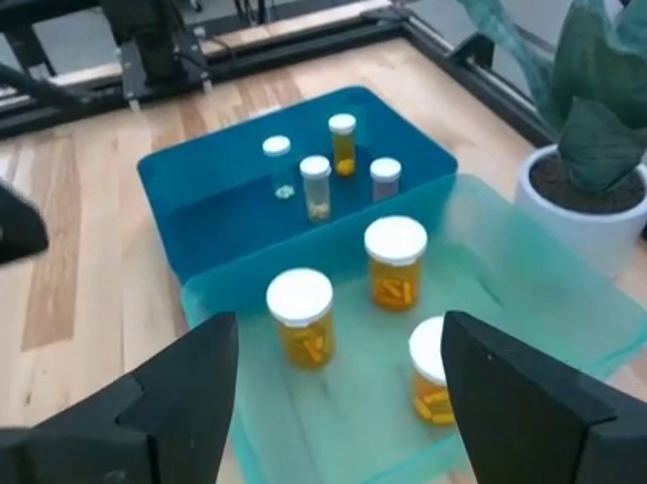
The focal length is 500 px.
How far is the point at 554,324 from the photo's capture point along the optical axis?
38.2 cm

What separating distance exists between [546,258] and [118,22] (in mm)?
579

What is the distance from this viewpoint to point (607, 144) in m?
0.321

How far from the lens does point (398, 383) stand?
359mm

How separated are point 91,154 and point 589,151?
1.869 feet

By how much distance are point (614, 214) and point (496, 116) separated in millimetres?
275

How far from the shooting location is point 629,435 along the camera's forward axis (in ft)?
0.192

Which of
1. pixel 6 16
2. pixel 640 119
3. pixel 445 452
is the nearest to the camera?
pixel 445 452

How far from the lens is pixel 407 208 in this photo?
16.30 inches

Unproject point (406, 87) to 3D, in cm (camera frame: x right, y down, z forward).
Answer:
(11.0, -20.9, 68.0)

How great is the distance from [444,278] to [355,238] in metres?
0.087

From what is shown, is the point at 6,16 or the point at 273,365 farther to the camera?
the point at 6,16

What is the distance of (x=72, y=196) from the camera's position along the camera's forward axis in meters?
0.571

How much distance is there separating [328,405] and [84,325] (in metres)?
0.231

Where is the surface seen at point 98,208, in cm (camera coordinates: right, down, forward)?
(-25.8, -3.8, 54.8)

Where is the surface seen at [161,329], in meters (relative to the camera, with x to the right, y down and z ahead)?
(-0.139, 0.075, 0.412)

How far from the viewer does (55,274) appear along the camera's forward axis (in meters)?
0.474

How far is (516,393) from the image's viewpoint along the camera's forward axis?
76 mm

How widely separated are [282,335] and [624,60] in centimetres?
26.0

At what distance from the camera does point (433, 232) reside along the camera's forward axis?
1.487ft

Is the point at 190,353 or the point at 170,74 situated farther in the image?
the point at 170,74

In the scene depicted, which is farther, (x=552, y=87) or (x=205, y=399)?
(x=552, y=87)

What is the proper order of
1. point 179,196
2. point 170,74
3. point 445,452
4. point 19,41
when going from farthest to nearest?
point 19,41, point 170,74, point 179,196, point 445,452
